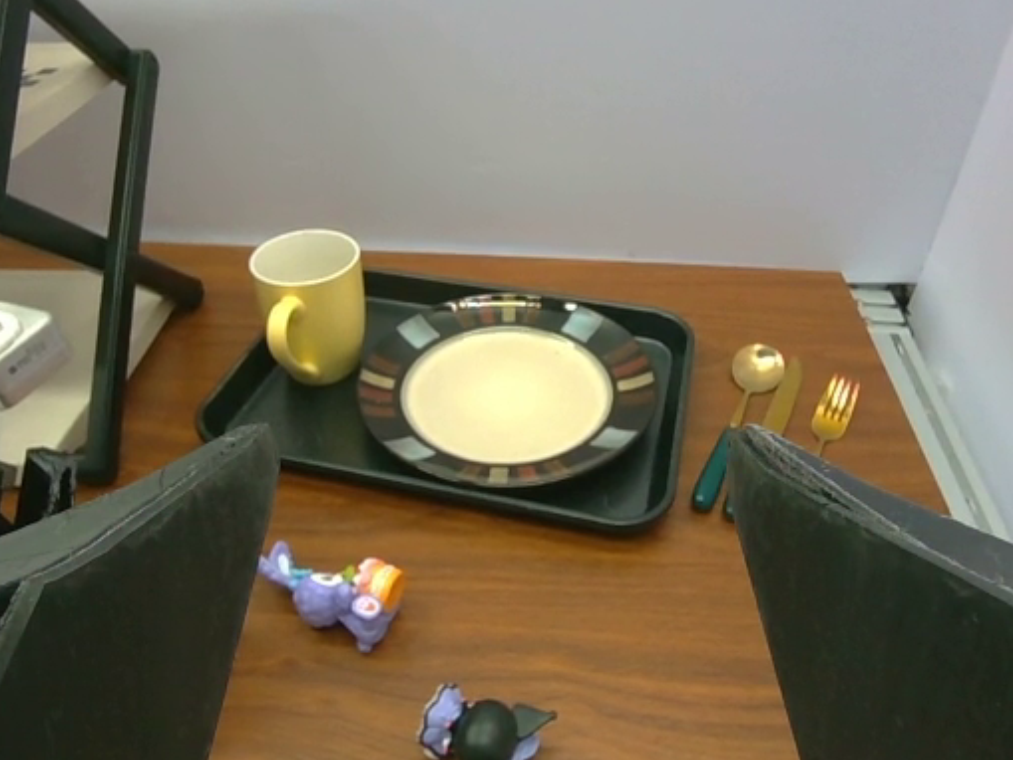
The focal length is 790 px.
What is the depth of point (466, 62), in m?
0.674
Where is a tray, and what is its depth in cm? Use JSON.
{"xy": [321, 434], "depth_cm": 57.4}
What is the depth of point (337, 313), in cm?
57.4
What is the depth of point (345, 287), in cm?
57.2
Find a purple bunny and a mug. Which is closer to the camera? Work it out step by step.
Purple bunny: at (325, 597), depth: about 42.9 cm
Mug: at (309, 273), depth: about 60.5 cm
Depths: 42.9 < 60.5
Closer to the camera: purple bunny
